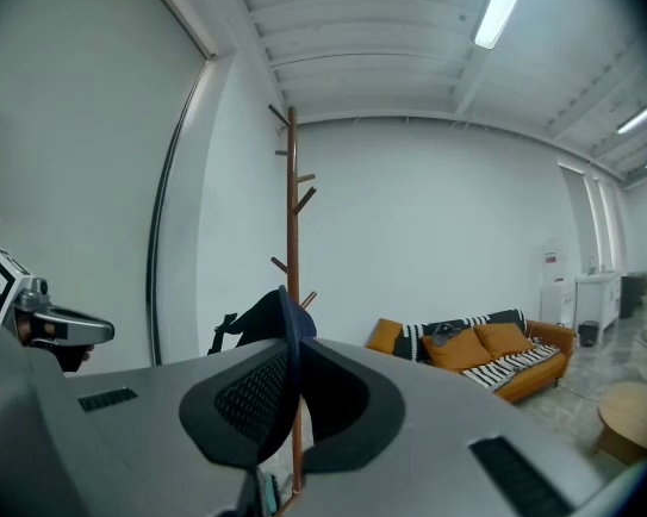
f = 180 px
Input: Check if the spot at pixel [160, 185] is closer to camera than the spot at pixel [396, 116].
Output: yep
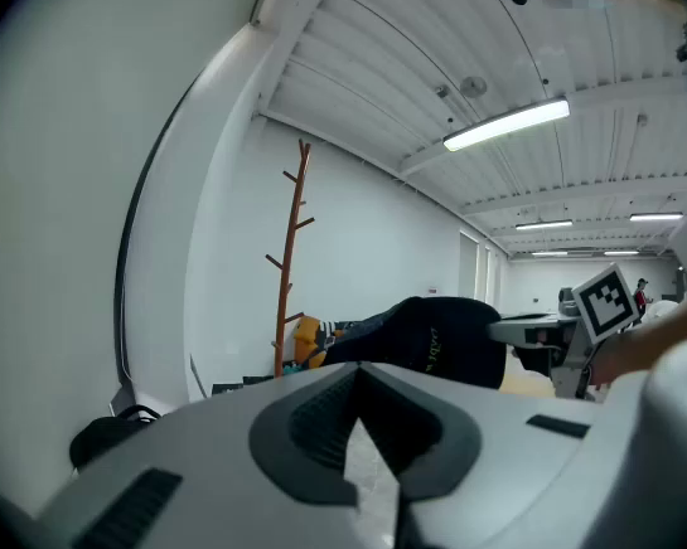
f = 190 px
Input: Check if the spot at pixel [378, 286] is closer to camera than the spot at pixel [232, 198].
Output: nope
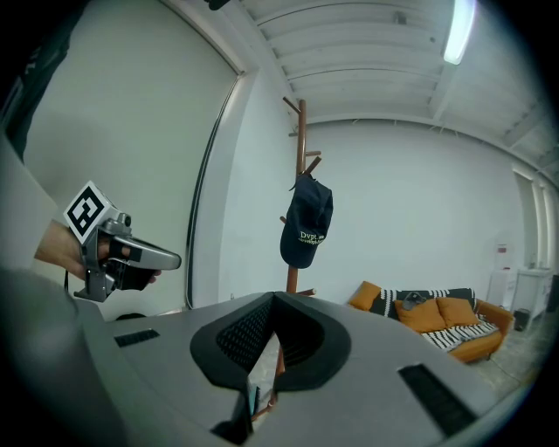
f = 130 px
Input: Check if the spot at pixel [280, 202] is closer to camera than the spot at pixel [234, 278].
Output: nope
